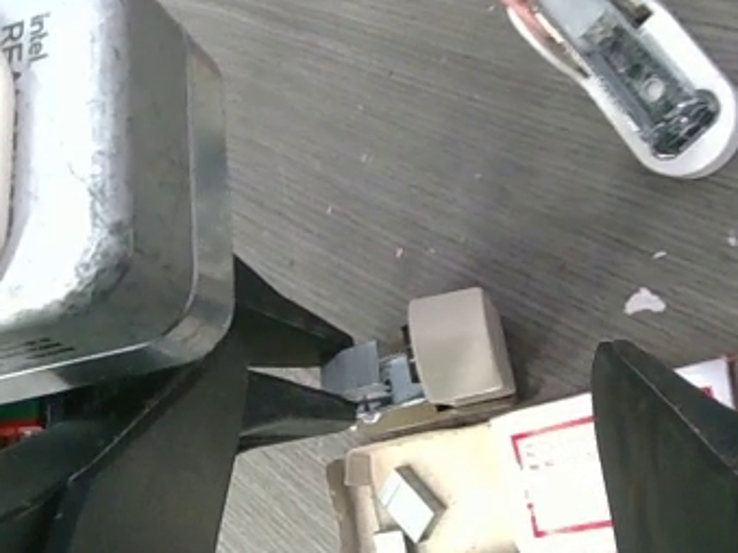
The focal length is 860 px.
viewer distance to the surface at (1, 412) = 12.7 centimeters
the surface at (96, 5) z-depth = 8.7 centimeters
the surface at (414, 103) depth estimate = 26.5 centimeters
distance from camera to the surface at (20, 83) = 8.5 centimeters
